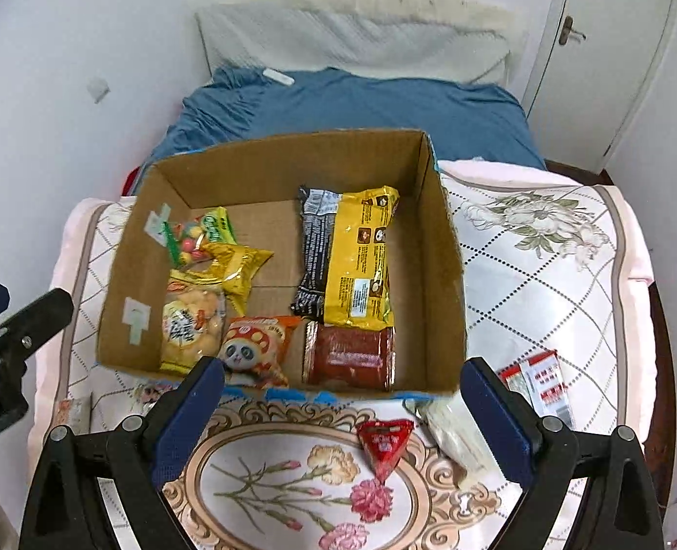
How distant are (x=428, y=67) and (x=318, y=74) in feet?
1.626

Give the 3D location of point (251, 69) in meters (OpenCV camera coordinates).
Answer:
(-0.406, -0.951, 1.132)

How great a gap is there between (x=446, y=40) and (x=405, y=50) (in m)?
0.194

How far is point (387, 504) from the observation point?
0.226 metres

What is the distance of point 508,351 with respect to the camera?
250 mm

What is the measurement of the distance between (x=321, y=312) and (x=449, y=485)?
22.3 centimetres

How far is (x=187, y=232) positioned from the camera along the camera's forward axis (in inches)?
13.37

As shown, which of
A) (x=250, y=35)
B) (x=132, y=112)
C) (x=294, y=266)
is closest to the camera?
(x=294, y=266)

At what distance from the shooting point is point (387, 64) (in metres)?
1.102

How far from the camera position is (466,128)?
93.8 cm

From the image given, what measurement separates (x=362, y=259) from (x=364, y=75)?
1.222 m

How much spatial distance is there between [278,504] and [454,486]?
0.572ft

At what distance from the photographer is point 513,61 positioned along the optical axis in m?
0.969

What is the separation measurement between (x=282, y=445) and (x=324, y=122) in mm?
1013

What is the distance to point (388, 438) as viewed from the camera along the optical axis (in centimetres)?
24.5

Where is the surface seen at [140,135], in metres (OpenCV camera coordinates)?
(-0.731, -0.514, 0.854)

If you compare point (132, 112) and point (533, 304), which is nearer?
point (533, 304)

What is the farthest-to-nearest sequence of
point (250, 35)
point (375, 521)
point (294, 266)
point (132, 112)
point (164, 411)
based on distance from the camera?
point (250, 35) → point (132, 112) → point (294, 266) → point (375, 521) → point (164, 411)

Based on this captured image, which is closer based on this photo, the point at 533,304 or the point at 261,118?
the point at 533,304

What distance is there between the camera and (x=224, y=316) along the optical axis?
31.6 cm

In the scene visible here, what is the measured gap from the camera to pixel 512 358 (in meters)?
0.246

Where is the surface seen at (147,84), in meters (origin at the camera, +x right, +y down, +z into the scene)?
(-0.723, -0.720, 0.803)
